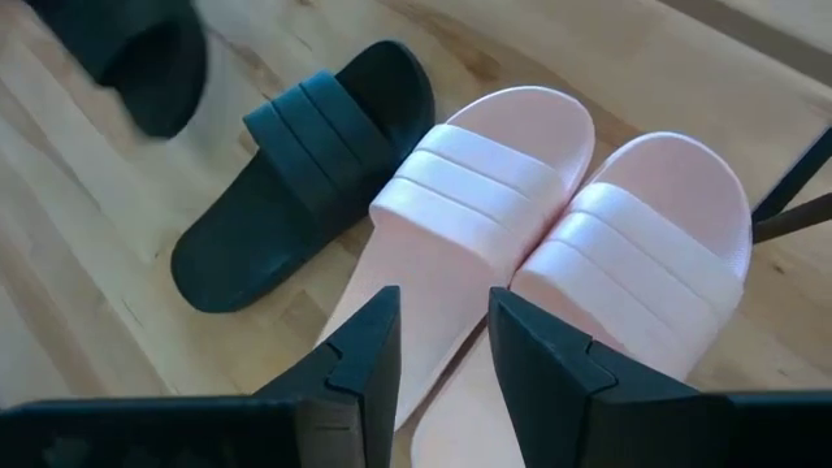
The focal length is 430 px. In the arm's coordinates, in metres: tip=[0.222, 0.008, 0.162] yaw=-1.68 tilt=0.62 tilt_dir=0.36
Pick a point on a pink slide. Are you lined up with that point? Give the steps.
Pink slide: at (475, 195)
Going straight down, the gripper lands at: (513, 311)
Gap right in the image ≈ -0.015 m
Gap up in the image ≈ 0.064 m
Image right, in the arm's axes = (cos(yaw), sin(yaw)) = (cos(-1.68), sin(-1.68)) = (-0.109, -0.994)
Image up, in the arm's axes = (-sin(yaw), cos(yaw)) = (0.994, -0.109)
Move = gap right × image right + gap up × image up = -0.015 × (-0.109, -0.994) + 0.064 × (0.994, -0.109) = (0.065, 0.008) m
Goal = tip + move = (0.222, 0.008) + (0.065, 0.008) = (0.287, 0.016) m
Length of the move = √(0.065² + 0.008²) = 0.065 m
Lined up (within 0.02 m)? 0.065 ≥ 0.02, so no
